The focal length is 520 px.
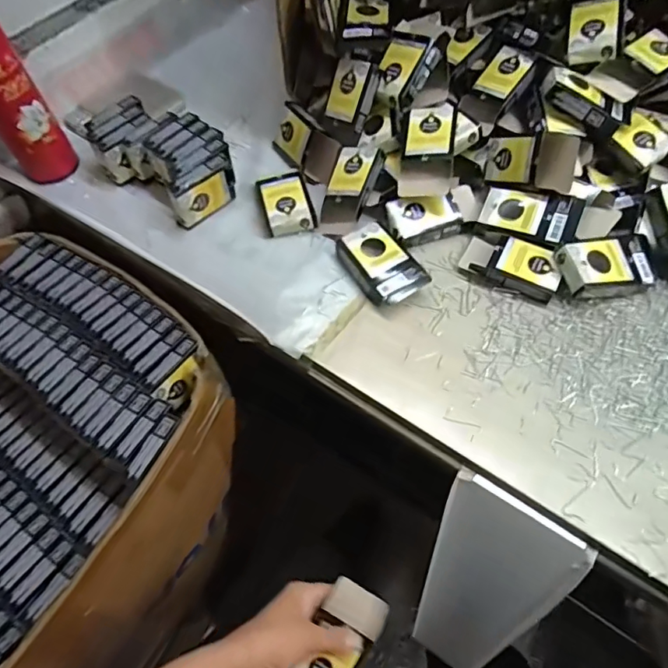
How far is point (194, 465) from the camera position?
54.7 centimetres

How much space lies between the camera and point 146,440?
0.484 m

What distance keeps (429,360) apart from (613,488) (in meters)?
0.184

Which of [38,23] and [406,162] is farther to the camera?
[38,23]

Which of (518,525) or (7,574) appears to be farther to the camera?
(7,574)

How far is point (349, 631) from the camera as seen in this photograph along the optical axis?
46.3 cm

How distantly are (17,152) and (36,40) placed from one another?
0.148 m

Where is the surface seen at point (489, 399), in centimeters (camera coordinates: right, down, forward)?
(13.9, 5.9, 46.0)

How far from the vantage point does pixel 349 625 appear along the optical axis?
18.62 inches

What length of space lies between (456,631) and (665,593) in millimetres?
169

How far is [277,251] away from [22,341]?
287 millimetres

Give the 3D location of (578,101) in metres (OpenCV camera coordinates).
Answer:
(0.257, -0.245, 0.543)

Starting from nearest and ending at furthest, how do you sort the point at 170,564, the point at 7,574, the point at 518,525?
the point at 518,525
the point at 7,574
the point at 170,564

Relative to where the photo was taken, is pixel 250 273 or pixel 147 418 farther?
pixel 250 273

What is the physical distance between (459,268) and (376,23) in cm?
28.7

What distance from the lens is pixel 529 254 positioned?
0.522 m

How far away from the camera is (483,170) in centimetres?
59.1

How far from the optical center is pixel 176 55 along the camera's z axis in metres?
0.807

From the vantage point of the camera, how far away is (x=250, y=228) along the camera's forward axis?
1.932 feet

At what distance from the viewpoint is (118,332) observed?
55.8cm

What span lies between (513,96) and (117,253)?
18.91 inches

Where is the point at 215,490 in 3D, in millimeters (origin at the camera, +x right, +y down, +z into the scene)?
(-150, 197, 651)

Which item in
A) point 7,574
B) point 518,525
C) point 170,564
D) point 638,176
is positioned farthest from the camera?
point 170,564
